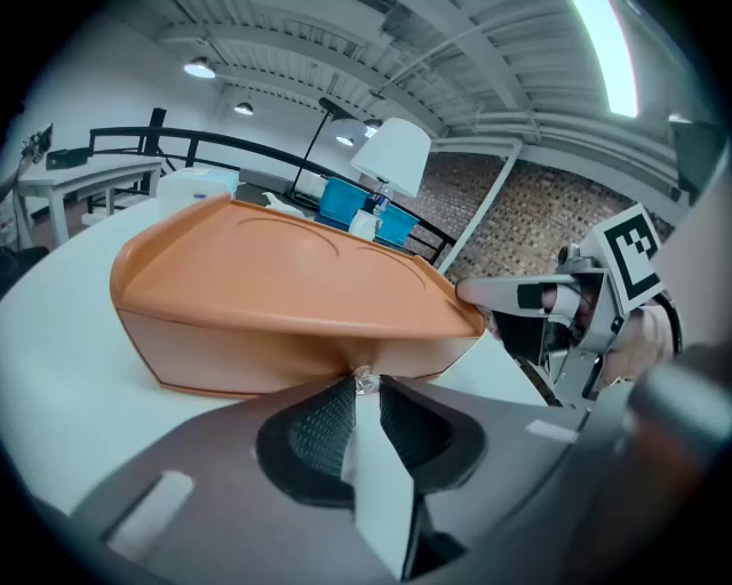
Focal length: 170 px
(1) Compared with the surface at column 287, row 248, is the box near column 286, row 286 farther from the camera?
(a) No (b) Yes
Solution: (a) No
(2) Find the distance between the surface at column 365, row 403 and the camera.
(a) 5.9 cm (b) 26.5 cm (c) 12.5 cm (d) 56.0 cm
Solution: (c) 12.5 cm
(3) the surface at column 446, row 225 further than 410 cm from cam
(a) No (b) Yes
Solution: (a) No
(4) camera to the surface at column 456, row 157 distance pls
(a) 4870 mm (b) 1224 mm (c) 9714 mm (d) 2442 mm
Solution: (d) 2442 mm
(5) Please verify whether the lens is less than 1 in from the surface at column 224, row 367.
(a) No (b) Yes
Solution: (a) No
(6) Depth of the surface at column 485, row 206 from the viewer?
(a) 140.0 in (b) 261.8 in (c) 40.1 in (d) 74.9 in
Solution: (d) 74.9 in
